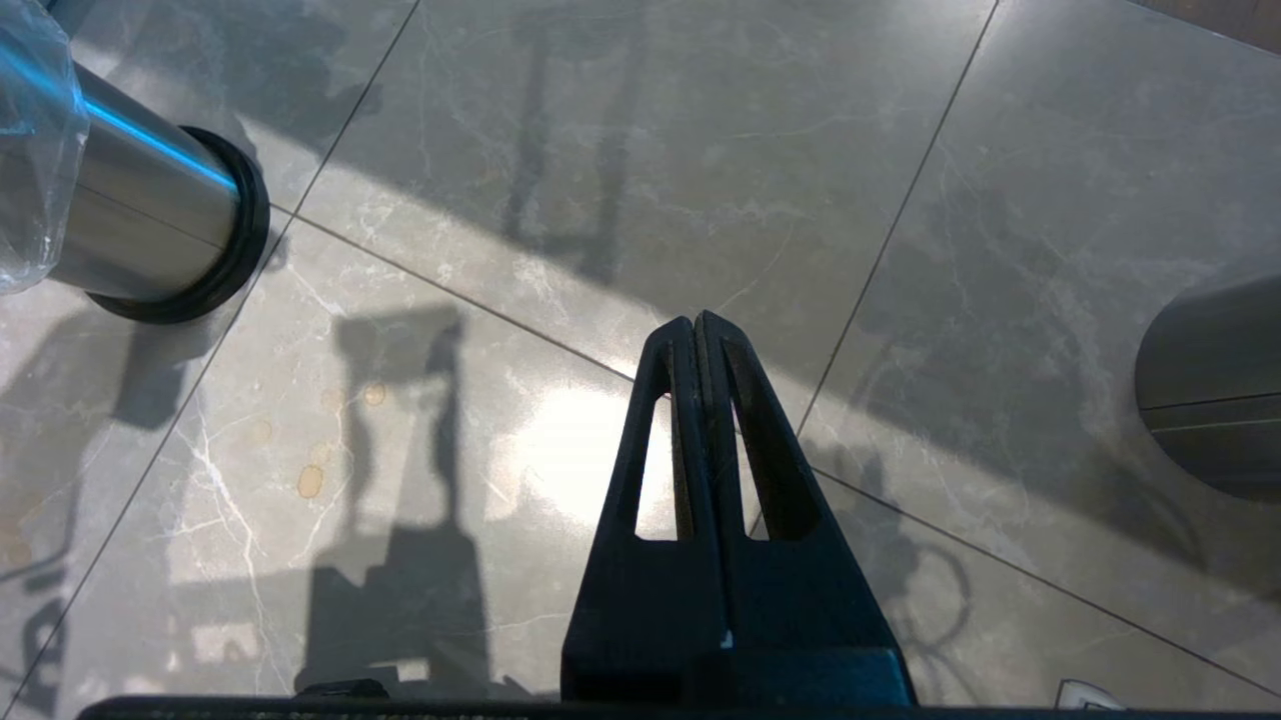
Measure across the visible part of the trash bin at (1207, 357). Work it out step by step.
Actual size: about 18.2 cm
Edges: (1207, 284), (1207, 482)
Apparent size = 482 - 284 = 198 px
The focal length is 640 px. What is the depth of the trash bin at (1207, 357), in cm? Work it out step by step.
Depth = focal length * actual size / apparent size = 640 * 18.2 / 198 = 58.8 cm
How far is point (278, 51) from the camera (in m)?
0.72
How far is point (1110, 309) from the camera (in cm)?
62.0
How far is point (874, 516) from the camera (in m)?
0.61
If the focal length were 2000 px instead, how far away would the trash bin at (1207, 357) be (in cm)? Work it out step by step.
Depth = focal length * actual size / apparent size = 2000 * 18.2 / 198 = 183.8 cm
